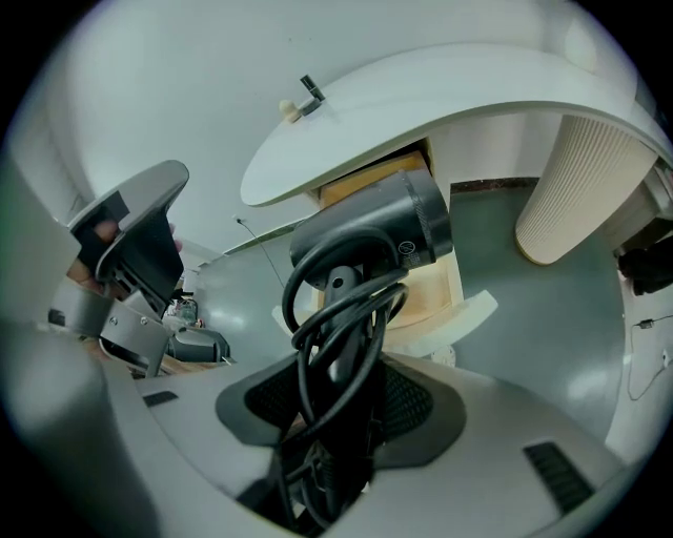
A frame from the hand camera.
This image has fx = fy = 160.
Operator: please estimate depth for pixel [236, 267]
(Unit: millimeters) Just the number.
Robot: 2169
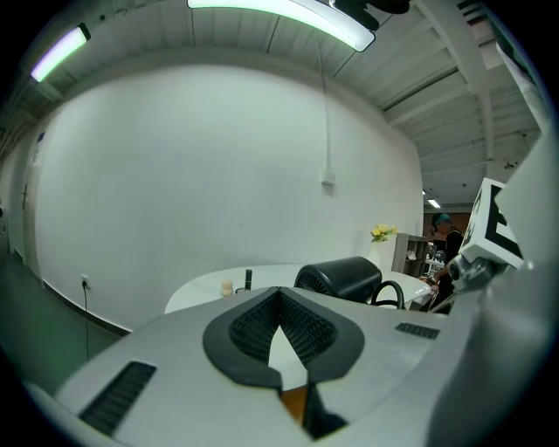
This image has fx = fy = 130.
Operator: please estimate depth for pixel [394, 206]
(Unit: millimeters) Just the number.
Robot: 1143
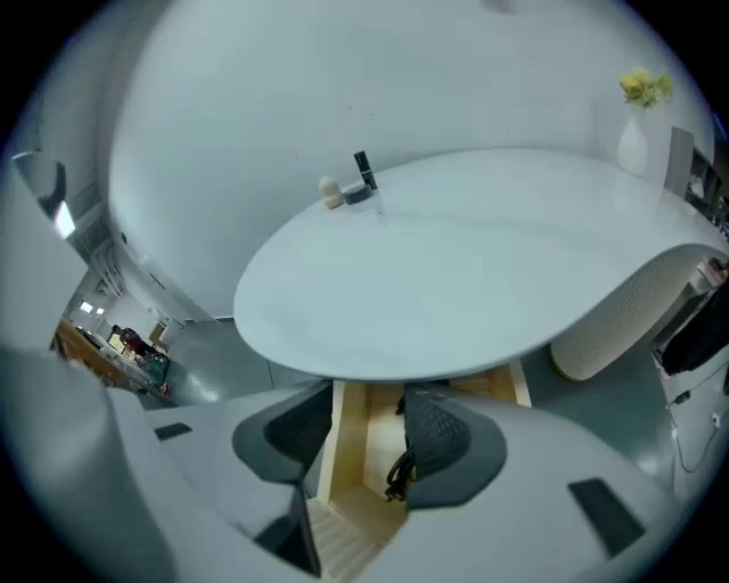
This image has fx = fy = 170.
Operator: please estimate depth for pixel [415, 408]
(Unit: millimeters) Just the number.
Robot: 83
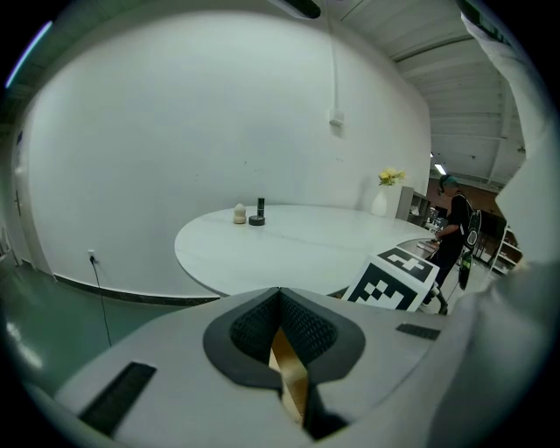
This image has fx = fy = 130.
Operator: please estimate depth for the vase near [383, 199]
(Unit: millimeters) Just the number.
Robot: 719
